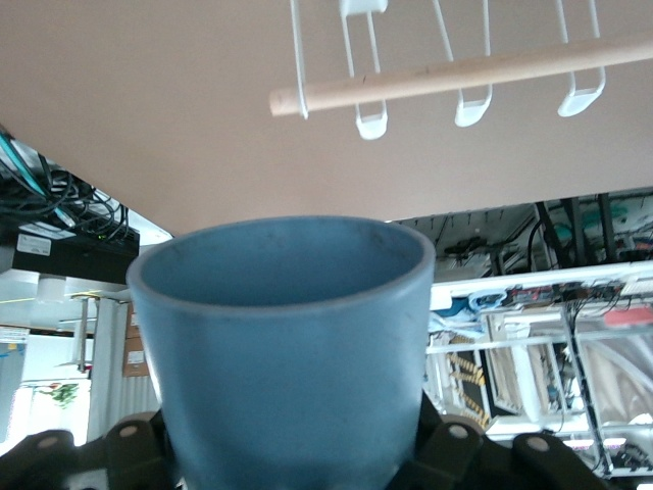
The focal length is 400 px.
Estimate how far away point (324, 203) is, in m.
0.786
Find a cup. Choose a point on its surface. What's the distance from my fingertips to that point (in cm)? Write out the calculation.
Where the fingertips would meet: at (304, 399), depth ~ 16.4 cm
Cup: at (284, 326), depth ~ 8.0 cm
Forward = object depth - fingertip depth = 8.0 - 16.4 = -8.4 cm
Right of the fingertips ~ 0.1 cm
Down from the fingertips ~ -4.7 cm
Straight-line distance = sqrt(forward**2 + right**2 + down**2) = sqrt((-8.4)**2 + 0.1**2 + (-4.7)**2) = 9.6 cm
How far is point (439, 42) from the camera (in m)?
0.409
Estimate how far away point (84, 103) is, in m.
0.453
